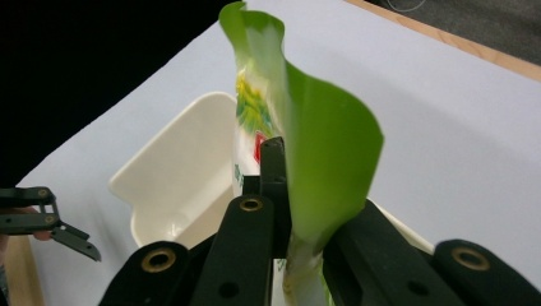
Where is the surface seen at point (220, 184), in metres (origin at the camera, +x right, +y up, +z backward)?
(-0.052, -0.033, -0.291)

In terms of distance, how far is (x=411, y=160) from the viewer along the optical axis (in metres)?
0.258

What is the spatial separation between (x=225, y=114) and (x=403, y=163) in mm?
171

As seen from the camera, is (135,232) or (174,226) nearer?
(135,232)

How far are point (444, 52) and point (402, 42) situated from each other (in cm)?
4.7

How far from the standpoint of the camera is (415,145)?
0.865ft

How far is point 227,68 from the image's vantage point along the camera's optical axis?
0.380 meters

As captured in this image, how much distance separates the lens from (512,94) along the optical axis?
10.28 inches

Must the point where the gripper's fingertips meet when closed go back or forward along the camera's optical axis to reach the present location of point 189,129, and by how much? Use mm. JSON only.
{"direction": "forward", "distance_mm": 130}

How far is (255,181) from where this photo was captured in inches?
3.80

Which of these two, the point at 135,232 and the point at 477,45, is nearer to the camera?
the point at 135,232

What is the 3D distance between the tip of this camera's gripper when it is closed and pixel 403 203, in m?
0.173

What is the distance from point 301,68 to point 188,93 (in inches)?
6.15

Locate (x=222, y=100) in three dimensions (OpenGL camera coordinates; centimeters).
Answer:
(-4.0, 4.5, -23.5)

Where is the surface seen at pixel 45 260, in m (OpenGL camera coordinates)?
(-0.258, -0.125, -0.317)

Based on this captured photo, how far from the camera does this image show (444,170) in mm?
246

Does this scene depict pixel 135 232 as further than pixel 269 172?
Yes

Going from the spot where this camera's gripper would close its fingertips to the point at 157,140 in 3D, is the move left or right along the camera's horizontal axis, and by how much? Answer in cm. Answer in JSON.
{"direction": "left", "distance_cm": 10.2}

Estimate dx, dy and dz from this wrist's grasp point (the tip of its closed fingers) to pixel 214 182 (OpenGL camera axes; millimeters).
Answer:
(-66, -25, -175)

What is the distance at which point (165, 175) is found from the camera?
0.810ft

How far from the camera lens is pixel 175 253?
0.060 meters

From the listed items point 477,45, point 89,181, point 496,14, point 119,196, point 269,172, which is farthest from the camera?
point 496,14

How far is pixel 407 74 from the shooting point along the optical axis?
11.93 inches

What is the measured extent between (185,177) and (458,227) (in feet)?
0.782

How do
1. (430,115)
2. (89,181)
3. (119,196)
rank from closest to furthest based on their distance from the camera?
1. (119,196)
2. (430,115)
3. (89,181)

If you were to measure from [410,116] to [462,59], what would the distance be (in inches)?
3.59

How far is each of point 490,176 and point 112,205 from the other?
0.385 m
